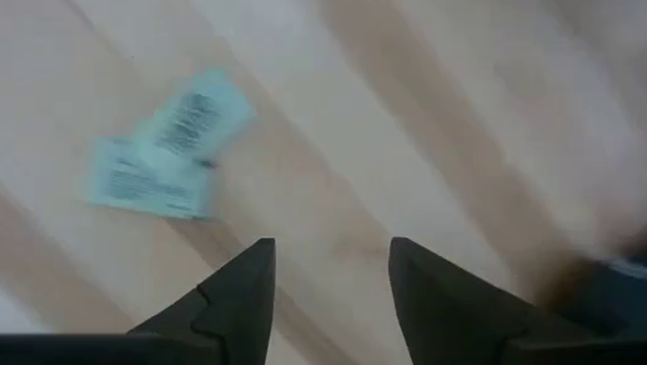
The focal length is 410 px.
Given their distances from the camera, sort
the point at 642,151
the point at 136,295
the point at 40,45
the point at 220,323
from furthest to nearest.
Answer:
the point at 642,151 → the point at 136,295 → the point at 40,45 → the point at 220,323

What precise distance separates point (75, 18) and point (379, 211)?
200 mm

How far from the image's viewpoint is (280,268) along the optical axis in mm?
249

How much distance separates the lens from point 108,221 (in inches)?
8.66

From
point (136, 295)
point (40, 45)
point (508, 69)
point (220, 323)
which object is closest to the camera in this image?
point (220, 323)

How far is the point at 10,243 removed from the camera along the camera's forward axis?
0.209m

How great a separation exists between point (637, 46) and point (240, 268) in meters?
0.309

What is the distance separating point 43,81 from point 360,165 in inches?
7.07

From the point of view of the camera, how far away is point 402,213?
0.856ft

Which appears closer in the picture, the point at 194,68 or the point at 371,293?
the point at 194,68

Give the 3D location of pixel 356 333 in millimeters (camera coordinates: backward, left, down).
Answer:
(-271, -22, 100)

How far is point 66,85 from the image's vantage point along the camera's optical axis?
20.2cm

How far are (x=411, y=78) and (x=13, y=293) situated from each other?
0.855 ft

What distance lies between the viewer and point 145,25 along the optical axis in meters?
0.206

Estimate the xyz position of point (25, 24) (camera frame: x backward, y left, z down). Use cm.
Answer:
(-19.3, 15.0, -8.0)

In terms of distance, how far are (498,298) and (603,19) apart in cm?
27.0

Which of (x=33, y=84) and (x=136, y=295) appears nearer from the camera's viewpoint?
(x=33, y=84)

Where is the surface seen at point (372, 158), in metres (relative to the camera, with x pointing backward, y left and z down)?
(-0.249, -0.029, -0.015)

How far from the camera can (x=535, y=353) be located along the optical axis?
0.054m

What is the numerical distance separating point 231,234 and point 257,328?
16.2 centimetres

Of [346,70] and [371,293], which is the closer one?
[346,70]

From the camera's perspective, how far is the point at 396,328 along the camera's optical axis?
0.907 ft

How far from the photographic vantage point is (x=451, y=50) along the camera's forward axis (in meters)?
0.247
